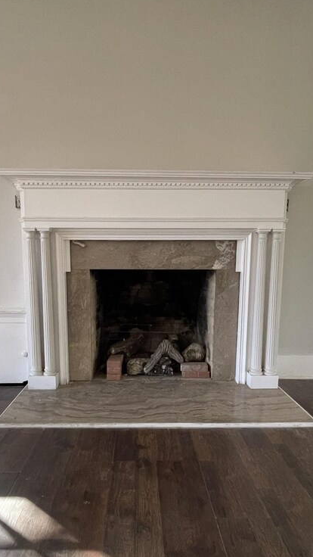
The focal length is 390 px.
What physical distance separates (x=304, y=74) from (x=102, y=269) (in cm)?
208

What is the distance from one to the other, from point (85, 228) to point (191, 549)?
6.77 feet

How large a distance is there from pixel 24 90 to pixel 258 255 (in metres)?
2.10

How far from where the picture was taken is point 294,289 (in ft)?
10.5

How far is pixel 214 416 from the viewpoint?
2.40 m

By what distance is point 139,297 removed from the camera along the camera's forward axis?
354 cm

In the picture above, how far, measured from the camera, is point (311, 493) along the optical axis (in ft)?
5.55

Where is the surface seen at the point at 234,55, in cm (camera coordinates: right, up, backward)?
(57, 162, -304)

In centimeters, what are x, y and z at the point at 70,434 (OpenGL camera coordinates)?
(-50, -90, -217)

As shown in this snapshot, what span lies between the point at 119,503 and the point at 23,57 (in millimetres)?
3025

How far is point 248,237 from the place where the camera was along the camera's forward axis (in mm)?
2900

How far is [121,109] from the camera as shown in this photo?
2999 millimetres

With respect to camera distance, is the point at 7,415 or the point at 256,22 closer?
the point at 7,415

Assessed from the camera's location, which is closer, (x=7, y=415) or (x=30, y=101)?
(x=7, y=415)

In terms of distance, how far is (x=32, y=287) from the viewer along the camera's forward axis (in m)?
2.77

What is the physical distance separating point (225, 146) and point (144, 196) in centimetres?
80

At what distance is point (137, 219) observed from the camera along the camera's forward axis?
2.78m

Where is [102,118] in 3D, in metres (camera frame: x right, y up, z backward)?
(-0.41, 1.18, -3.00)

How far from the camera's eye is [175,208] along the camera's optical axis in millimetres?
2785

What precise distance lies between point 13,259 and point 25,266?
344 millimetres
